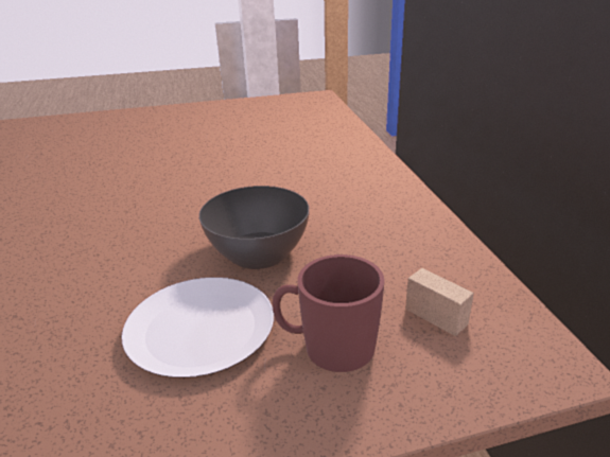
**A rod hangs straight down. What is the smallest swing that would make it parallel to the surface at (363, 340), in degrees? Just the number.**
4

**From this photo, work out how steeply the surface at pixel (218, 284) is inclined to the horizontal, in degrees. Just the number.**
27

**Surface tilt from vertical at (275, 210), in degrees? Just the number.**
26

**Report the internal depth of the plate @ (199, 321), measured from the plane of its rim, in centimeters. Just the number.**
1.1

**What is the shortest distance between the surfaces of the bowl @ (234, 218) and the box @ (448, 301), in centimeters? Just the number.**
17.0

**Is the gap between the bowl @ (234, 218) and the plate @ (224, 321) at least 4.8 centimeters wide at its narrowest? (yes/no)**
no

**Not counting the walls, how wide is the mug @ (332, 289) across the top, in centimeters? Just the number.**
8.6

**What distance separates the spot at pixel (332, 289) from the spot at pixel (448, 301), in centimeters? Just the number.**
13.9

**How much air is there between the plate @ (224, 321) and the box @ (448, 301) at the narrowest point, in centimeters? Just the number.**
17.1

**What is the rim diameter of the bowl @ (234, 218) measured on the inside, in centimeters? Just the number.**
15.5

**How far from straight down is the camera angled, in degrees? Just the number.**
59

